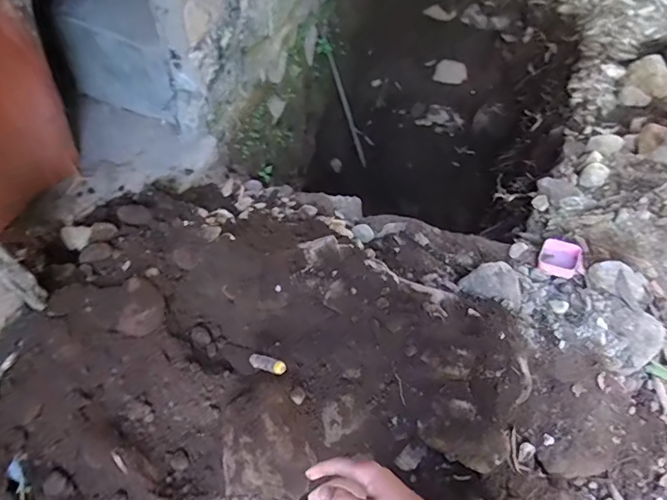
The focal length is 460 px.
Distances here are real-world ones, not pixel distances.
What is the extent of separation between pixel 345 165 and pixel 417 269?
1.338 m

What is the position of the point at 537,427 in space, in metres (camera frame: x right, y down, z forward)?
(0.553, 0.481, 1.255)

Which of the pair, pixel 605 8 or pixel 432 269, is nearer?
pixel 432 269

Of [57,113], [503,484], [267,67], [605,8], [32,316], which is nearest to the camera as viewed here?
[32,316]

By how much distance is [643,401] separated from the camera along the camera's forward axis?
53.67 inches

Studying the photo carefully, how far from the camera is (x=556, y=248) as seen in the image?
1542 millimetres

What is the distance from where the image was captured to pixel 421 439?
1184 mm

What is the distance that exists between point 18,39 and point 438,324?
1.243 meters

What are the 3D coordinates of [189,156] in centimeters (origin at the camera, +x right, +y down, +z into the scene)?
(-48.7, -31.6, 156.4)

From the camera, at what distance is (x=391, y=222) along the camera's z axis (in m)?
1.584

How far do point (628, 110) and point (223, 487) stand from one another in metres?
2.119

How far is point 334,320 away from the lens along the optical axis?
4.107ft

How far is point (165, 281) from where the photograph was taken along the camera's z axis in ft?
4.180

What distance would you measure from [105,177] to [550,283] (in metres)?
1.461

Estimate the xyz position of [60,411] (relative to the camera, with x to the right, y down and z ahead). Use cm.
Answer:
(-65.9, 38.9, 111.6)

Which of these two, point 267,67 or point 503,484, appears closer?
point 503,484

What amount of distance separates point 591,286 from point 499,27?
1.519m

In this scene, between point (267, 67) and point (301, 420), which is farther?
point (267, 67)

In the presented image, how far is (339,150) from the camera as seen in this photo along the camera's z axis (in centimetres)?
256.5

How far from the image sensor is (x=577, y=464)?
1.279 meters

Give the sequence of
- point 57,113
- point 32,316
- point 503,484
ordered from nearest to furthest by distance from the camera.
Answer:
point 32,316
point 503,484
point 57,113

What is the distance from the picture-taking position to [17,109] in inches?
45.85

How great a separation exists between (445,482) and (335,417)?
32.6 centimetres
